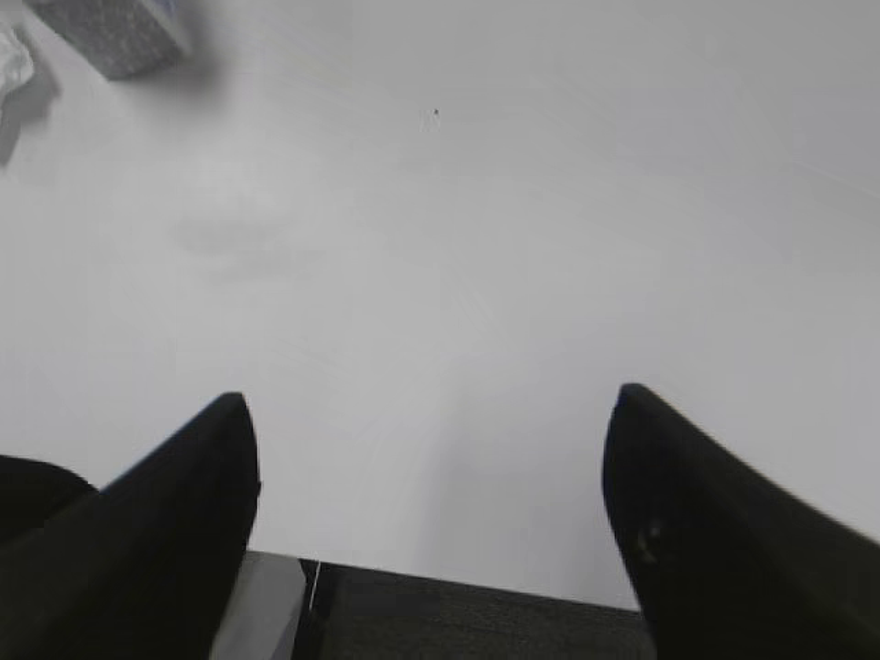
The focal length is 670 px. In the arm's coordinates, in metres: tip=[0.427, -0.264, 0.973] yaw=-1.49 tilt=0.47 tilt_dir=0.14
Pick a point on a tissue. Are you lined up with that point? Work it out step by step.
Tissue: pixel (17, 65)
Spot straight below the gripper: (441, 376)
Offset right in the image ≈ -0.185 m
Offset up in the image ≈ 0.137 m
Image right, in the arm's axes = (cos(yaw), sin(yaw)) = (cos(-1.49), sin(-1.49)) = (0.081, -0.997)
Image up, in the arm's axes = (-sin(yaw), cos(yaw)) = (0.997, 0.081)
Move = offset right × image right + offset up × image up = -0.185 × (0.081, -0.997) + 0.137 × (0.997, 0.081) = (0.122, 0.196) m
New position = tip + move = (0.427, -0.264) + (0.122, 0.196) = (0.549, -0.068) m
Distance to move = √(0.122² + 0.196²) = 0.231 m
Lined up (within 0.02 m)? 0.231 ≥ 0.02, so no
